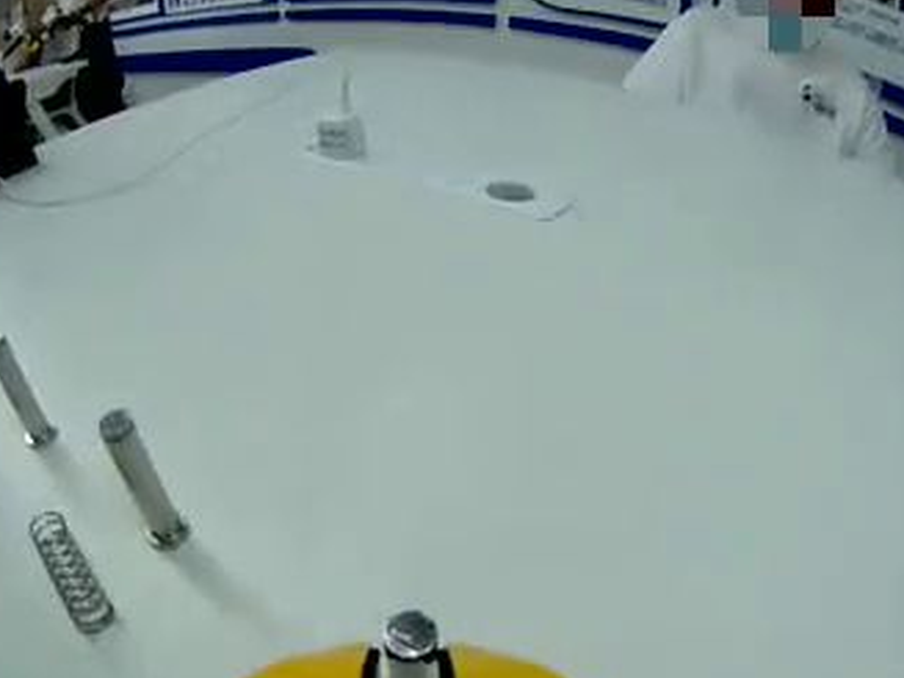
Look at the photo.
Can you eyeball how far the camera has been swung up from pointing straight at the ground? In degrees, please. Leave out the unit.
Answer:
54
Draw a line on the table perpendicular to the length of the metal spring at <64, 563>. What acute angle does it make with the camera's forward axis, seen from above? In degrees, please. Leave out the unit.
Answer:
40
